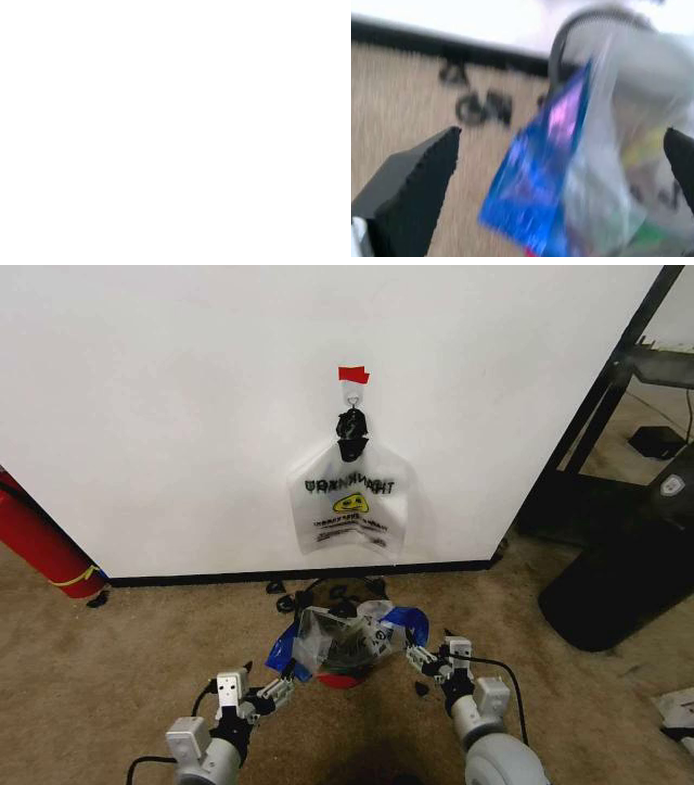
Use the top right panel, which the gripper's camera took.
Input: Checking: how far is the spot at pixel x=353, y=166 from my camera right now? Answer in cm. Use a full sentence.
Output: The spot at pixel x=353, y=166 lies at roughly 45.4 centimetres from the camera.
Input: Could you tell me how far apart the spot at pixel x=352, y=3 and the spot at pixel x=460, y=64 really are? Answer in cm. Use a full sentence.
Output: Measured in 3D, the distance from the spot at pixel x=352, y=3 to the spot at pixel x=460, y=64 is 20.3 centimetres.
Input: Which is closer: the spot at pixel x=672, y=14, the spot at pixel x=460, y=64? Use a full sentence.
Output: Between the spot at pixel x=460, y=64 and the spot at pixel x=672, y=14, the nearer to the camera turns out to be the spot at pixel x=672, y=14.
